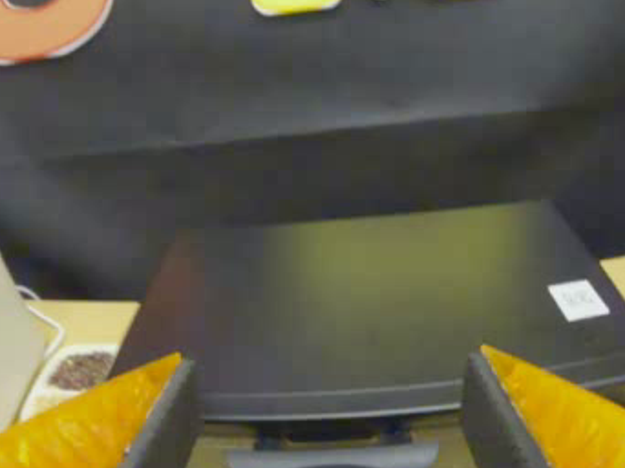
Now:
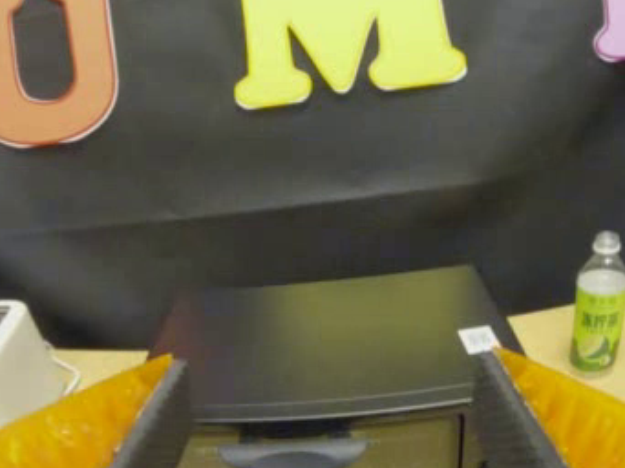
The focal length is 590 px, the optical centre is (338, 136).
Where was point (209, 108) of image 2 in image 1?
[220, 14]
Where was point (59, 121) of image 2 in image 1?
[45, 31]
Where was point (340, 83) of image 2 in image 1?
out of view
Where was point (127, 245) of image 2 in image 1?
[121, 177]
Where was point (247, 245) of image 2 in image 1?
[263, 177]
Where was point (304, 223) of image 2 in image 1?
[331, 152]
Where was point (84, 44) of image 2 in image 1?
out of view
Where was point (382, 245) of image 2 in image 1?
[423, 180]
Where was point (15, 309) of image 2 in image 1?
out of view
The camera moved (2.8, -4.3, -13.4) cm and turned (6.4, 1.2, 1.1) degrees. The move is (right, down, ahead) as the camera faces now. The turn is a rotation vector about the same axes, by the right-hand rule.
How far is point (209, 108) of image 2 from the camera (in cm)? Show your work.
Same point in image 1: (220, 14)
Lens distortion: too large to triangulate
Depth ≈ 84.6 cm
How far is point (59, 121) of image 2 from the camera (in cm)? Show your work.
Same point in image 1: (45, 31)
Lens distortion: too large to triangulate
Depth ≈ 82.4 cm
